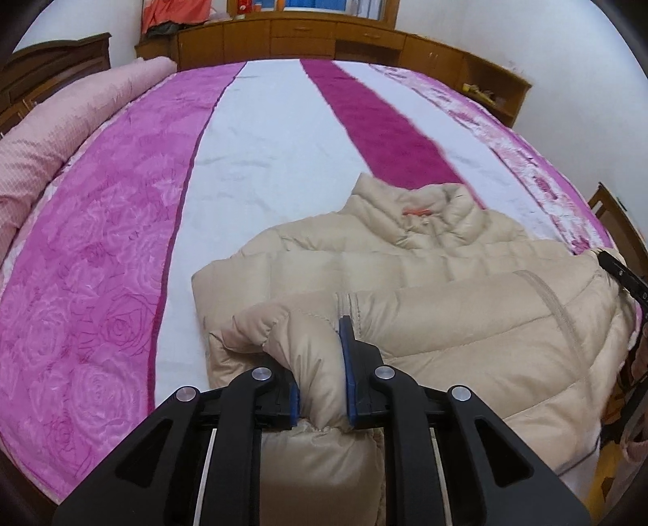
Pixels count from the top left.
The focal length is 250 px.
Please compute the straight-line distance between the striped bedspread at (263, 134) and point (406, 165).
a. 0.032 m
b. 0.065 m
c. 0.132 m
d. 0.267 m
d. 0.267 m
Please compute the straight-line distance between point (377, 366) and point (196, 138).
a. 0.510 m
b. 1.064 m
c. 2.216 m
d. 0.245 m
a. 0.510 m
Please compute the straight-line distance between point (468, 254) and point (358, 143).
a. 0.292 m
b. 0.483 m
a. 0.292 m
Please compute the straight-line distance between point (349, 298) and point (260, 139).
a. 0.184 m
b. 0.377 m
b. 0.377 m
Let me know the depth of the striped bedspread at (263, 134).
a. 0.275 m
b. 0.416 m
b. 0.416 m
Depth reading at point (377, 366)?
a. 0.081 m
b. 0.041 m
a. 0.081 m
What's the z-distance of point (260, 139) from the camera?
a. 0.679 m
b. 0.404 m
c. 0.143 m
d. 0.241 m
b. 0.404 m
